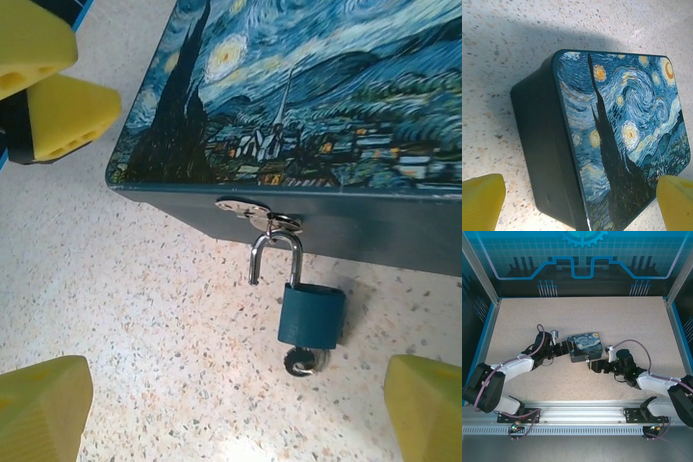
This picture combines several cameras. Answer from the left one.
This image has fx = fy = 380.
Determine how far the end effector tips are from the hasp at <243, 208>. Reply in plain English.
I'd put it at 58 millimetres.
Fingertips to the key at <304, 362>, what's the distance? Reply in plain English.
It's 73 millimetres.
What vertical jog, in the gripper's own frame, puts the fingertips in line with the painted tin at <356, 86>? Reply in plain English.
Around 63 millimetres up, I think.
What forward advance puts the fingertips level with the painted tin at <356, 86>? Reply in plain English.
Around 47 millimetres to go.
Looking at this frame, should the TCP go left to align with the painted tin at <356, 86>? (Y/N)
N
